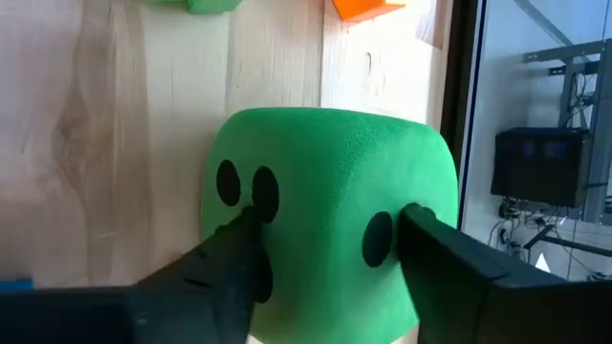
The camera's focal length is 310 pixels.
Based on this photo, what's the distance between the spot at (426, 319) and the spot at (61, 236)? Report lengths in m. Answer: Approximately 0.124 m.
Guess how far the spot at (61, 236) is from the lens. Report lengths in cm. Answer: That's 11.0 cm.
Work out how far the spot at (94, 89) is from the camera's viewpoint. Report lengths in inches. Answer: That's 4.4 in.
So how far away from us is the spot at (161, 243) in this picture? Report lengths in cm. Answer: About 13.1 cm from the camera.
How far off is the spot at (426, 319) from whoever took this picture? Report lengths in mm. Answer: It's roughly 84 mm from the lens.
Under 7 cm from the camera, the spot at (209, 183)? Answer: No.
